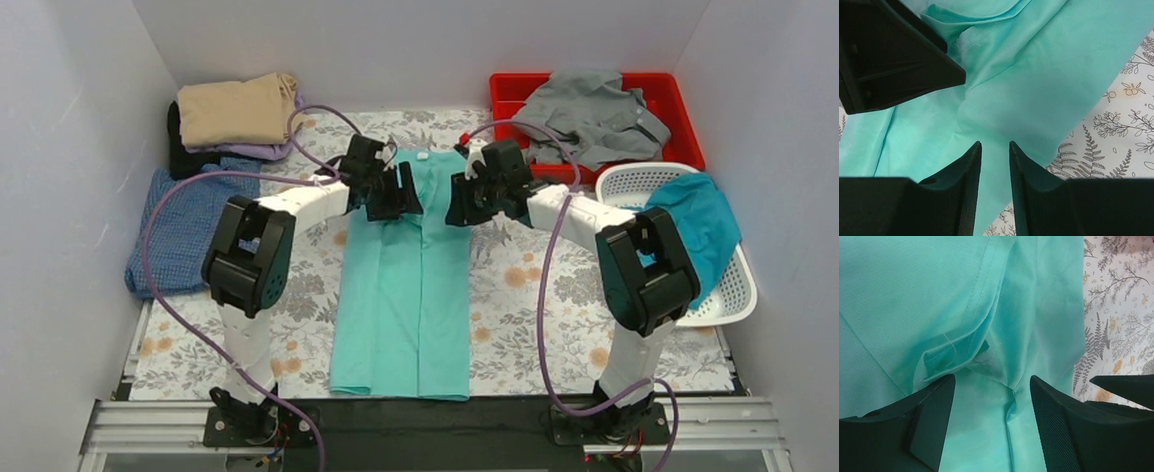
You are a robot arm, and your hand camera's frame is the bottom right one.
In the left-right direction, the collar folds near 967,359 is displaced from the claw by 1.8cm left.
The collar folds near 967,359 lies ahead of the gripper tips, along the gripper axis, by 1.0cm.
